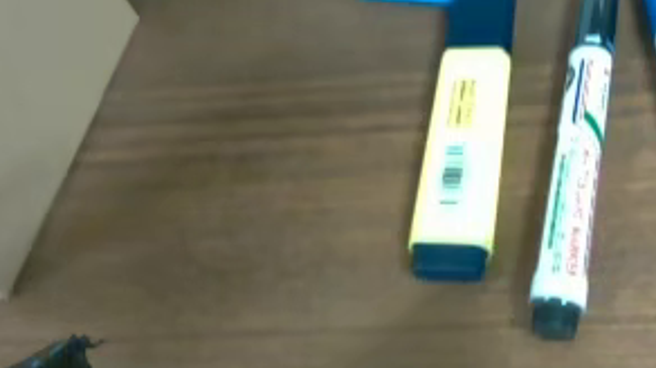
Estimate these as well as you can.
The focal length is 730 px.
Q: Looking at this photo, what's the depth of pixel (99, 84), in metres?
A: That's 0.321 m.
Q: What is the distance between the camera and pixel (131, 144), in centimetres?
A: 30.4 cm from the camera.
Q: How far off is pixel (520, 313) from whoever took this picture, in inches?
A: Somewhere near 8.5 in.
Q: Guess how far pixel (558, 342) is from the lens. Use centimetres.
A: Approximately 20.8 cm.
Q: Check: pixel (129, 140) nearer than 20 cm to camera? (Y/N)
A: N.
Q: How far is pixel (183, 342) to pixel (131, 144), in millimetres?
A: That's roughly 91 mm.
